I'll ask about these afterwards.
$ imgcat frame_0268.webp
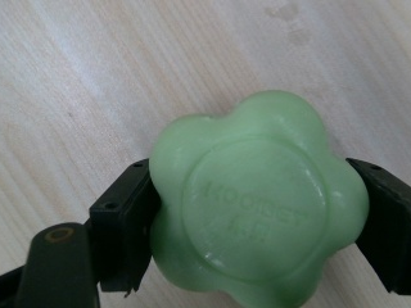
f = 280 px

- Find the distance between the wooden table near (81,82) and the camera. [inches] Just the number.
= 4.4
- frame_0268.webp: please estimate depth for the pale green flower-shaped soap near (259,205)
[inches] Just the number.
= 2.6
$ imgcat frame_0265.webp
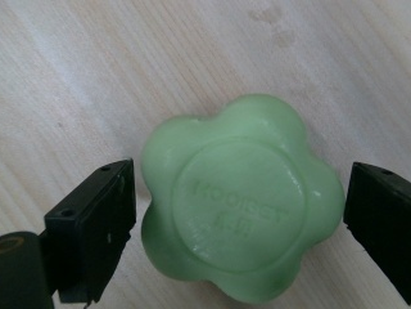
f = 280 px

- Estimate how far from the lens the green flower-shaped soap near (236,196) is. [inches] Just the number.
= 3.1
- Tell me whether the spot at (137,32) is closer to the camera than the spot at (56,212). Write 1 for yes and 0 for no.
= 0
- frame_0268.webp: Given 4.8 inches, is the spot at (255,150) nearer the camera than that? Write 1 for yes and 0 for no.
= 1
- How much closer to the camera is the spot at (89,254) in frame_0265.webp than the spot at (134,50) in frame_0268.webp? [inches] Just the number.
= 1.7
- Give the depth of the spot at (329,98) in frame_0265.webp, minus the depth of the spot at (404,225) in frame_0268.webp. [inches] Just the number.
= 1.8
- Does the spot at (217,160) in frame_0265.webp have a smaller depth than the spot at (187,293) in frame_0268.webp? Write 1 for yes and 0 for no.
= 1
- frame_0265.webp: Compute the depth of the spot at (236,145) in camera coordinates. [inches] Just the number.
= 3.1
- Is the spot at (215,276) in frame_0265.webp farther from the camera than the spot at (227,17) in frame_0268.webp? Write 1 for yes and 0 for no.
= 0
